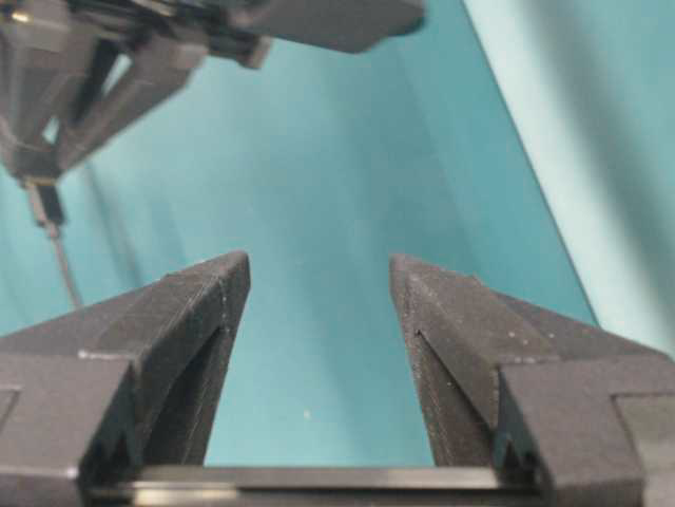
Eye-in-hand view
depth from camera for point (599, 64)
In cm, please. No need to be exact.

About 53 cm.

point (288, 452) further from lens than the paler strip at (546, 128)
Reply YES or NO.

NO.

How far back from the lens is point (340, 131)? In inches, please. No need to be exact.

About 19 in.

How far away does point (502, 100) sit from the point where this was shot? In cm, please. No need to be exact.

About 59 cm.

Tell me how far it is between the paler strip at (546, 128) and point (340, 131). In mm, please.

About 188 mm.

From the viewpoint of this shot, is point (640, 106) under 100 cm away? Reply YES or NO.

YES.

